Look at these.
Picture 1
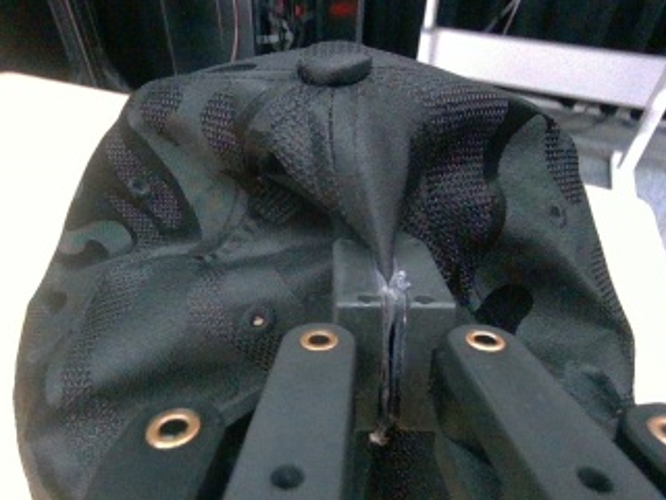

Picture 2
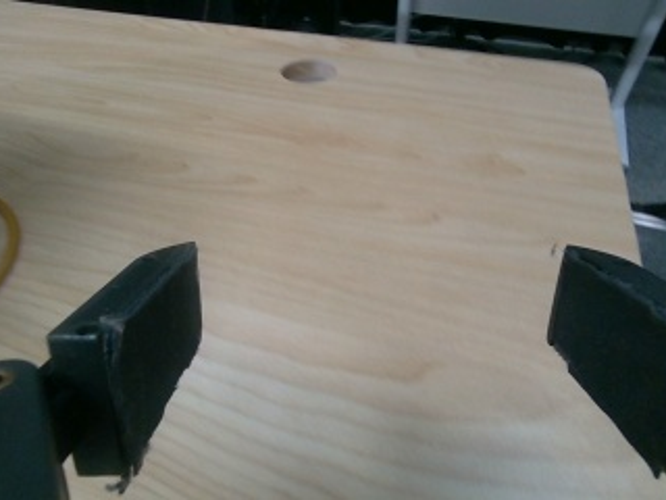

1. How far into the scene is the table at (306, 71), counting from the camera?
41 centimeters
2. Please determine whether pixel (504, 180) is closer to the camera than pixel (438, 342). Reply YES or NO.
NO
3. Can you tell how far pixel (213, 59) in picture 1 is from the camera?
157 centimeters
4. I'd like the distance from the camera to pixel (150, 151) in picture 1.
14 centimeters
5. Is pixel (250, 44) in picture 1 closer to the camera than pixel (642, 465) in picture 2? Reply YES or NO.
NO
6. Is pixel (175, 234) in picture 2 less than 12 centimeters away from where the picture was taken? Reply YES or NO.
NO
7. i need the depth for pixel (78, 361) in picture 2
6 centimeters
